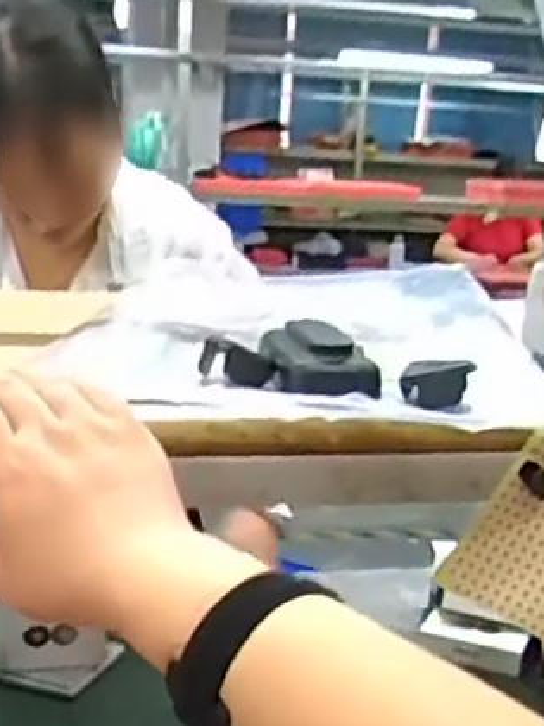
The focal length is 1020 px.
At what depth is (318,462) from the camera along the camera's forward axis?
50.4 centimetres

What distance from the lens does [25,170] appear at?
982mm

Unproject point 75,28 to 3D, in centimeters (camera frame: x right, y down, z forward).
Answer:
(-18.1, -29.7, 98.5)

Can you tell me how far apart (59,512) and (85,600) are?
4.0cm

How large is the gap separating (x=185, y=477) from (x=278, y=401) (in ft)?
0.210

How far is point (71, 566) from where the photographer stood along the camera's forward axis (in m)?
0.400

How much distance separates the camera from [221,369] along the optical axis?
1.816 feet

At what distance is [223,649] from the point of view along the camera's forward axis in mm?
356

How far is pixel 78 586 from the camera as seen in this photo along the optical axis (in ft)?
1.299

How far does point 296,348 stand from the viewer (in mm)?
541

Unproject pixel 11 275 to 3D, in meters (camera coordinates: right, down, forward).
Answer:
(-0.299, -0.096, 1.182)

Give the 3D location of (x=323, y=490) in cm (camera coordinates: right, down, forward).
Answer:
(2.6, 6.5, 51.0)

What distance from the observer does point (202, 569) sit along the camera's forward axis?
1.258 ft

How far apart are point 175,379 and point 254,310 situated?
23.5 centimetres

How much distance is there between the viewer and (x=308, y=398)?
0.513 meters

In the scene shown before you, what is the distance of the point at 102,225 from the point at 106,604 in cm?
80.8
